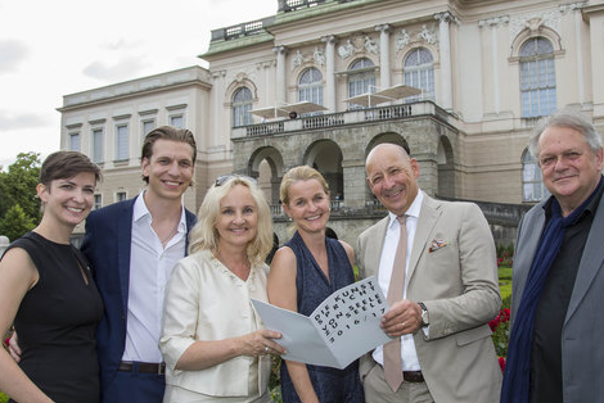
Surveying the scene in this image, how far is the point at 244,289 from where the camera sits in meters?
2.92

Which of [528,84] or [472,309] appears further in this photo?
[528,84]

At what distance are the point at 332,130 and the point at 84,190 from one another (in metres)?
22.3

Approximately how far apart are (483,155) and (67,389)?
26111 millimetres

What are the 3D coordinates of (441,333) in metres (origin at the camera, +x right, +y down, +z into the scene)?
(0.70, 0.66, 2.65)

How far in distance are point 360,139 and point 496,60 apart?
866cm

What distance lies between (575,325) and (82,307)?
250 cm

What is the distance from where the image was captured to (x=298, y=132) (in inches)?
1022

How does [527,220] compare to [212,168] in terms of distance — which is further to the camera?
[212,168]

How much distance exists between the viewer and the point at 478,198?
1057 inches

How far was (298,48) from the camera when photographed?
31.5 m

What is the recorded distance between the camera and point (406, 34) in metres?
28.2

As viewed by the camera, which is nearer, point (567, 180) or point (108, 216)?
point (567, 180)

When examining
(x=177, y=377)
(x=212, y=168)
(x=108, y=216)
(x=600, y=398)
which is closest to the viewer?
(x=600, y=398)

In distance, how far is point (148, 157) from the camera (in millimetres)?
3419

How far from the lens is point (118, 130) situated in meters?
39.6

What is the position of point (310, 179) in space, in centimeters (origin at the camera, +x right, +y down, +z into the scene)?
(5, -13, 301)

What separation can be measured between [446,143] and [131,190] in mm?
22785

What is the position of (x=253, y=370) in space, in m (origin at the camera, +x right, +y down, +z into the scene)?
(-0.25, 0.90, 2.85)

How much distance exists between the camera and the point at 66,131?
42109 mm

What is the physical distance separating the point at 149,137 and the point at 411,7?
87.7ft

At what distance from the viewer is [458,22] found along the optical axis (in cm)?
2733

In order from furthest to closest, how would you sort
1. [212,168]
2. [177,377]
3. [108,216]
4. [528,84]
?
[212,168] → [528,84] → [108,216] → [177,377]
